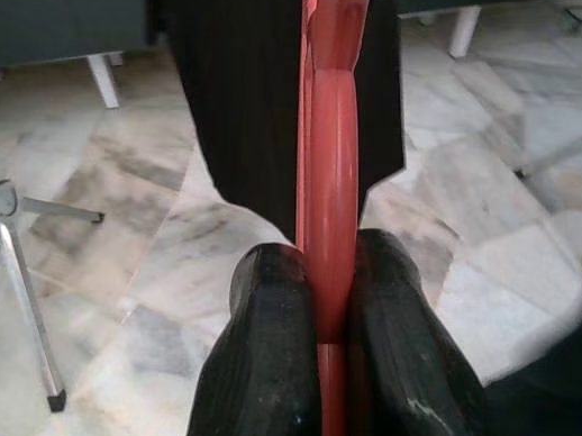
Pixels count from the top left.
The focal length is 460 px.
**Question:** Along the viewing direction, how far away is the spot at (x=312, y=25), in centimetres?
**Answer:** It's roughly 8.9 cm from the lens.

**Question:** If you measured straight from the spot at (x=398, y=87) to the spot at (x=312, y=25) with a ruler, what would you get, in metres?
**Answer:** Estimated: 0.383 m.

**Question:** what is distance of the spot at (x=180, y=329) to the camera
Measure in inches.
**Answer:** Around 33.7 in.

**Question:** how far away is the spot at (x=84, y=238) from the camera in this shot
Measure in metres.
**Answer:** Looks like 0.997 m.

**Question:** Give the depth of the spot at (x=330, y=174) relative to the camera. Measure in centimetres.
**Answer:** I'd say 8.3 cm.

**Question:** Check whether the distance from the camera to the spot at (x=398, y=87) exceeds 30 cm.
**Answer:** Yes

